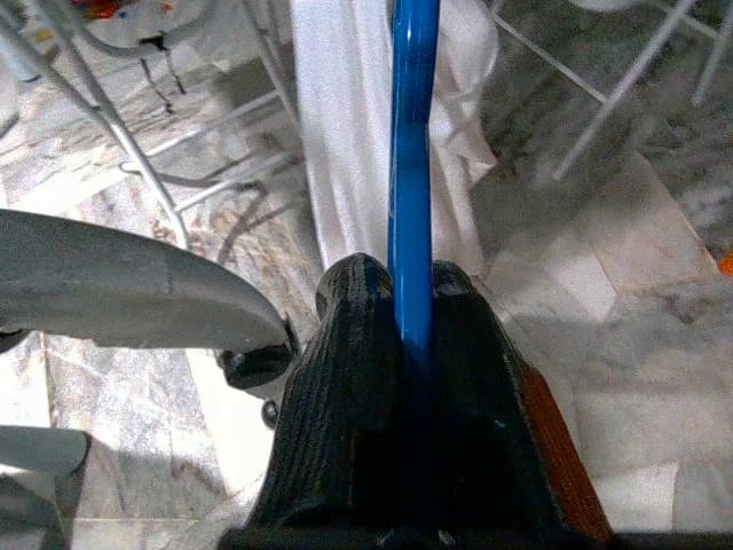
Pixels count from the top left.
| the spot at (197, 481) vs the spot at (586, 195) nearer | spot at (197, 481) |
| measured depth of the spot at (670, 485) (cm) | 69.4 |
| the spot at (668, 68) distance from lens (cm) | 112.5 |
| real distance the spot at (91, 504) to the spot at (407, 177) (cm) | 103.7 |
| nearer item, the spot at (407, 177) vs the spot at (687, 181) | spot at (407, 177) |
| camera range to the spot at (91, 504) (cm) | 85.3 |
